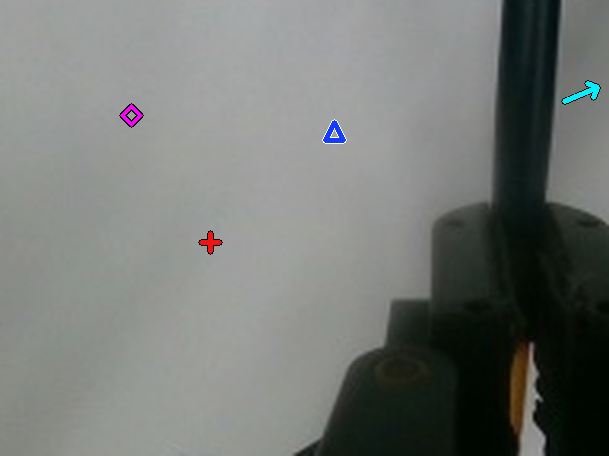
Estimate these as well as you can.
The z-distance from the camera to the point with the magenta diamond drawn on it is 211 mm.
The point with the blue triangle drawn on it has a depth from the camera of 213 mm.
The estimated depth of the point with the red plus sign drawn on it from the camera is 224 mm.
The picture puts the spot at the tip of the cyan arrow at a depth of 210 mm.
